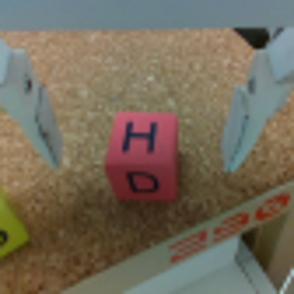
Does nudging the pink block at column 141, row 162 toward the left edge of the picture mean closing in on the yellow-green block at column 12, row 232 sideways?
Yes
With only rightward moves allowed in the camera's view, which of the yellow-green block at column 12, row 232 or the pink block at column 141, row 162 should be moved to close the gap between them?
The yellow-green block
